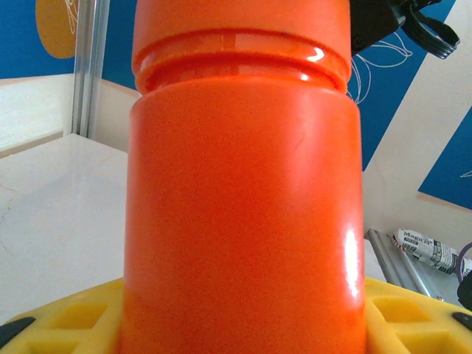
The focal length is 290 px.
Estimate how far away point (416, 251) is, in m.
0.596
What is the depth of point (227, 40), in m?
0.052
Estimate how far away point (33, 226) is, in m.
0.382
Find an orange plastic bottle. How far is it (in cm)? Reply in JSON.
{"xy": [243, 262], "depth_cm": 4.9}
